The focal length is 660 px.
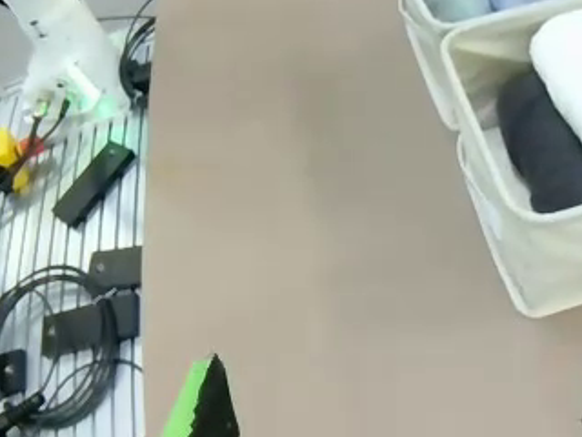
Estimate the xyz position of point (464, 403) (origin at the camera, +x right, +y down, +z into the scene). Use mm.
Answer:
(138, 151, 509)

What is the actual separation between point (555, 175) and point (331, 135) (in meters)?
0.272

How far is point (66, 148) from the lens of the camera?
1.080 meters

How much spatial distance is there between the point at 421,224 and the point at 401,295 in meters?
0.076

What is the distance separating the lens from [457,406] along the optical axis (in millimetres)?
509

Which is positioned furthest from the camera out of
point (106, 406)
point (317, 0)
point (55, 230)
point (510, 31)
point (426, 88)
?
point (55, 230)

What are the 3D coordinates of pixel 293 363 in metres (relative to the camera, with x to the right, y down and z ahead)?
(0.001, 0.128, 0.580)

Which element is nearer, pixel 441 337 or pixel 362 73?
pixel 441 337

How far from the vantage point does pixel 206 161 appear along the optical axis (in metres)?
0.752

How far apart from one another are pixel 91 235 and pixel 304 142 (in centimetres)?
40.7

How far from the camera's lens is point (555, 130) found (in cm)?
52.1

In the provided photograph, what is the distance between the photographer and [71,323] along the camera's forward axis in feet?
2.813

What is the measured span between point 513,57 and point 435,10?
0.417 feet

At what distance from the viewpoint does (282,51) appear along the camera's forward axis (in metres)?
0.814

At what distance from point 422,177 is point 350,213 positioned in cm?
8.1

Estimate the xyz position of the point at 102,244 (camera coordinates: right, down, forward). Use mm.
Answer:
(-275, 39, 937)

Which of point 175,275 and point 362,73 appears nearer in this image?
point 175,275

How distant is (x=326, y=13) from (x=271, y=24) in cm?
7.5

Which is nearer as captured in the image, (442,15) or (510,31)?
(510,31)

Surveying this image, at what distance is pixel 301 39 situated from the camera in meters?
0.819

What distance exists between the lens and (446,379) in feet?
1.723

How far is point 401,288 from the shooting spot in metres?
0.585

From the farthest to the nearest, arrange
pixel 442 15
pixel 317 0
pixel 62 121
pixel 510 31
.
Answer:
pixel 62 121 > pixel 317 0 > pixel 442 15 > pixel 510 31
